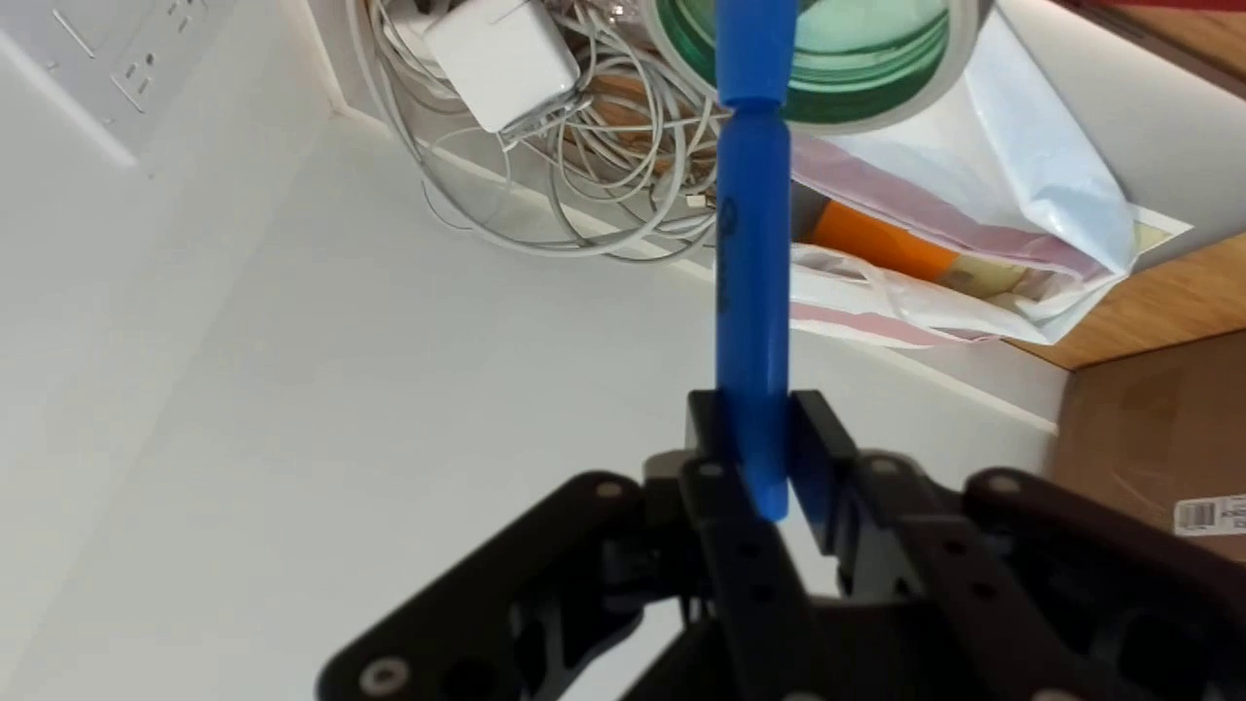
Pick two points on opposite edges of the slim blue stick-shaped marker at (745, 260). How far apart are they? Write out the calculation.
True span ~ 1.6 cm
Edges: (717, 260), (790, 261)
Span in the image = sqrt((790 - 717)**2 + (261 - 260)**2) = 73 px
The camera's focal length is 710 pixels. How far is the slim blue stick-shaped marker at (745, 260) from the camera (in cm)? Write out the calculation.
Depth = focal length * true span / span in the image = 710 * 1.6 / 73 = 15.6 cm
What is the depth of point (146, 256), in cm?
43.3
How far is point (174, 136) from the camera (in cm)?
41.6
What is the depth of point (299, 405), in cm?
52.1
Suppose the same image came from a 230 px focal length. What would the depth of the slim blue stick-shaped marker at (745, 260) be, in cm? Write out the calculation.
Depth = focal length * true span / span in the image = 230 * 1.6 / 73 = 5.0 cm
